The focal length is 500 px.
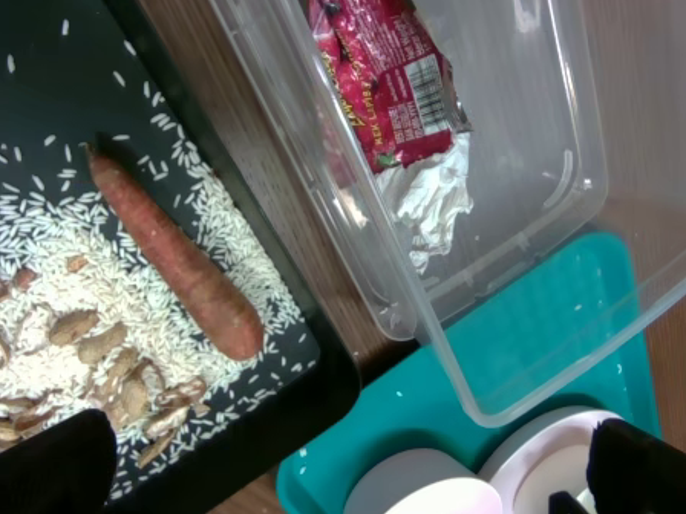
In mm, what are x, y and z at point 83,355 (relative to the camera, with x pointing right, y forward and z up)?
(-128, 247, -49)

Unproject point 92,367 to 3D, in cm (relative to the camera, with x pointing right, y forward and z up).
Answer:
(-12.6, 25.2, -5.6)

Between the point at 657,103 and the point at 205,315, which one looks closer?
the point at 205,315

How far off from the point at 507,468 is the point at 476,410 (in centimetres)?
19.1

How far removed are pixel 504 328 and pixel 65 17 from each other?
12.50 inches

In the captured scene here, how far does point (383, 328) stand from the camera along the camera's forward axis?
318 millimetres

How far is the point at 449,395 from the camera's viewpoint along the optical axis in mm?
362

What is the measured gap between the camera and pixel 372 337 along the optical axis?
323 millimetres

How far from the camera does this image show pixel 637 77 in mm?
273

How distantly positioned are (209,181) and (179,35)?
0.219ft

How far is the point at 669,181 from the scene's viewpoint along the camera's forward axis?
0.930 feet

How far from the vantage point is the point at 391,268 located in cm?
20.3

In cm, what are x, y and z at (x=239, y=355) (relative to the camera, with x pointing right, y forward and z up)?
(-5.3, 25.6, -5.1)

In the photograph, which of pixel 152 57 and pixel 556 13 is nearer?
pixel 152 57

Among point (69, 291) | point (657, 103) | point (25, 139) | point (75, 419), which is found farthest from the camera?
point (657, 103)

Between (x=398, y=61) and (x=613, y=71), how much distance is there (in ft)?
0.499

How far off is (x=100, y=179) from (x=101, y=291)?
0.056 m

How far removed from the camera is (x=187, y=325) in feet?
0.876

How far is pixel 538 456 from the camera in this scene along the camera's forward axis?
1.300 ft

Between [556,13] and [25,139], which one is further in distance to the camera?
[556,13]

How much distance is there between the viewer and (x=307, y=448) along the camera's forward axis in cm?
32.8

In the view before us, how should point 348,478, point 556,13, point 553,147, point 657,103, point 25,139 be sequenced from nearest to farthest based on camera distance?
point 25,139, point 657,103, point 556,13, point 553,147, point 348,478
